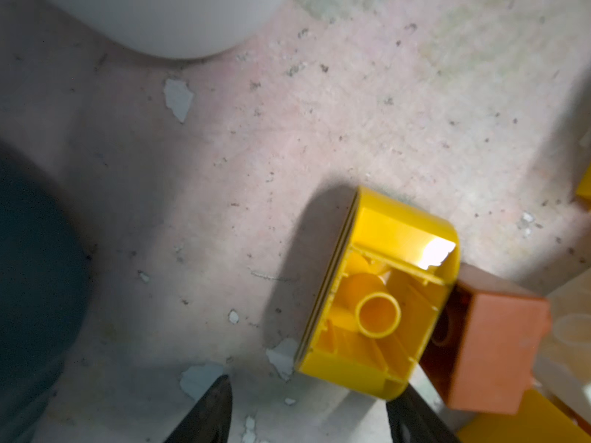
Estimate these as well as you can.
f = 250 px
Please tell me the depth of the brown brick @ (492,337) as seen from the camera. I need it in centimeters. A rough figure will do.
6
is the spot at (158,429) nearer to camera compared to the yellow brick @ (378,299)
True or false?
False
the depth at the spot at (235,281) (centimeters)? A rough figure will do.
9
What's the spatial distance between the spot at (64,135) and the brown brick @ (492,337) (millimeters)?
141
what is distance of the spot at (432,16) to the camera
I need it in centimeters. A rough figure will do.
8
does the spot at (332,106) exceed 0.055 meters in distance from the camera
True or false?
True
